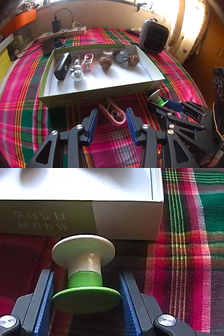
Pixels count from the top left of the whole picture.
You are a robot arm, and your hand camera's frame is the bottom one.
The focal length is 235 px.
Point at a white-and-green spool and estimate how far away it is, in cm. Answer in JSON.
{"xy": [85, 267], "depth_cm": 11.1}
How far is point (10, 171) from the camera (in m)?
0.21
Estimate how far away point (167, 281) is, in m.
0.12
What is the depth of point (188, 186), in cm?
16.8
